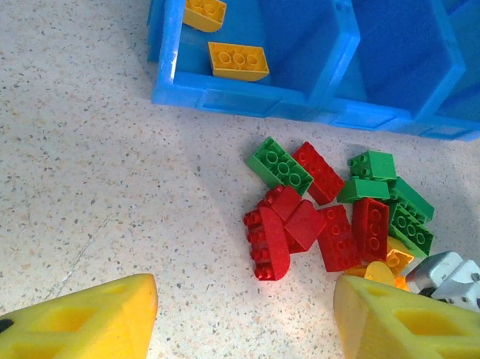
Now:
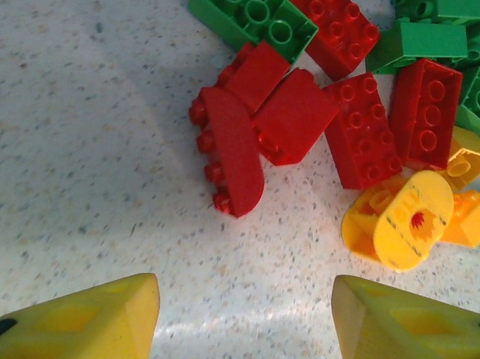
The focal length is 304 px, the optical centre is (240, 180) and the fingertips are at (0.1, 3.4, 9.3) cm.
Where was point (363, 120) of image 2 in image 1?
[339, 230]
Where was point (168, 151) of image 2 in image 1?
[230, 240]
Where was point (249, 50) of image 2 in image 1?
[282, 189]
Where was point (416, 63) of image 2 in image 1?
[364, 199]
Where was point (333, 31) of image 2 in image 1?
[321, 180]
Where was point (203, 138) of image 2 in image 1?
[257, 233]
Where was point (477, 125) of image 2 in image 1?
[400, 236]
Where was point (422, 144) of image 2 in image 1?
[371, 245]
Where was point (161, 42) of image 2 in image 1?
[229, 178]
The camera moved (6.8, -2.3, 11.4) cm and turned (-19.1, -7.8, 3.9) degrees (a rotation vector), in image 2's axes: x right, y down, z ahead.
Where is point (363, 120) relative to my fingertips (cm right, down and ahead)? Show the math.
In image 1: (339, 230)
Lens distortion: small, but the shift is too small to rely on once the turn is undone
Estimated depth: about 17.1 cm
Right of the camera = (x - centre x) * depth / focal length = (363 - 240) * 17.1 / 304 = 6.9 cm
Down from the camera = (y - centre y) * depth / focal length = (120 - 180) * 17.1 / 304 = -3.4 cm
Offset = (right, down, depth) - fingertips = (6.9, -3.4, 17.1) - (0.1, 3.4, 9.3) = (6.8, -6.8, 7.8) cm
Would closing now pinch that exact spot? no
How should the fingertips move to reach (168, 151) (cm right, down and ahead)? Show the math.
In image 1: (230, 240)
Lens distortion: small
Without the rotation = (230, 240) rotated by (19.1, 7.8, -3.9) degrees = (272, 137)
Disparity in x = 272 - 168 = 104 px
Pixels from centre = 272 - 240 = 32 px
Depth = (focal length * move right - pixels from centre * move ahead) / disparity = (304 * 6.8 - 32 * 11.4) / 104 = (2067.2 - 364.8) / 104 = 1702.4 / 104 = 16.4 cm
Right of the camera = (x - centre x) * depth / focal length = (168 - 240) * 16.4 / 304 = -3.9 cm
Down from the camera = (y - centre y) * depth / focal length = (151 - 180) * 16.4 / 304 = -1.6 cm
Offset = (right, down, depth) - fingertips = (-3.9, -1.6, 16.4) - (0.1, 3.4, 9.3) = (-4.0, -5.0, 7.1) cm
Would closing now pinch that exact spot? no
